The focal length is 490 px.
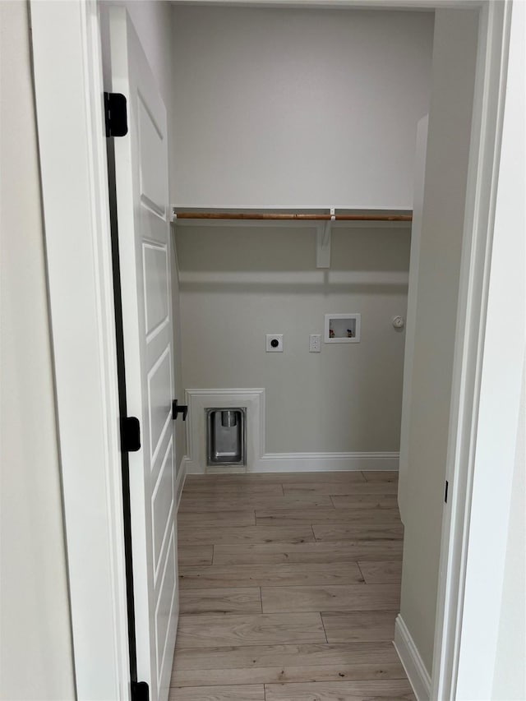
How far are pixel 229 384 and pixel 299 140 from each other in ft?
5.32

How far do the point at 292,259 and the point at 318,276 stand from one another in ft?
0.66

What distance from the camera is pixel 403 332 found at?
3.30 m

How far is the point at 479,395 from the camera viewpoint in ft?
3.39

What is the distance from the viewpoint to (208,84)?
297 centimetres

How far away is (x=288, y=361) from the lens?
3289 millimetres

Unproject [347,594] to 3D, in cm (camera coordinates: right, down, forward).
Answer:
(37, 108, 217)

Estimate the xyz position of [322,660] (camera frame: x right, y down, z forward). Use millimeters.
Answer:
(220, 1145, 1816)

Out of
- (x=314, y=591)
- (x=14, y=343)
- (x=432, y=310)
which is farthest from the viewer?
(x=314, y=591)

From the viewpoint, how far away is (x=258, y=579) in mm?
2264

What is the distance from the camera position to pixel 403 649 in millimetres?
1815

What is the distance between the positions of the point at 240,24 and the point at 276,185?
0.94 meters

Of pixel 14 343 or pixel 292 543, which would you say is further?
pixel 292 543

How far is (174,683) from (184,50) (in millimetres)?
3197

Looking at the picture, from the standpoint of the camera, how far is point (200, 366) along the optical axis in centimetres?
328

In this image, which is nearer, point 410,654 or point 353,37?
point 410,654

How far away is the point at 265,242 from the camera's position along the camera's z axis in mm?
3154

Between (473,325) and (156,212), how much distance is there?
935mm

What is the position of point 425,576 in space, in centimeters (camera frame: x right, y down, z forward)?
(54, 76, 165)

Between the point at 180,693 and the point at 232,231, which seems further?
the point at 232,231

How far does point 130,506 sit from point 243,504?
1.88 meters

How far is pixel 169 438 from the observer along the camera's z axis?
1705 mm

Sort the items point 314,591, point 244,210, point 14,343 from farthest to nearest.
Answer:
point 244,210 → point 314,591 → point 14,343
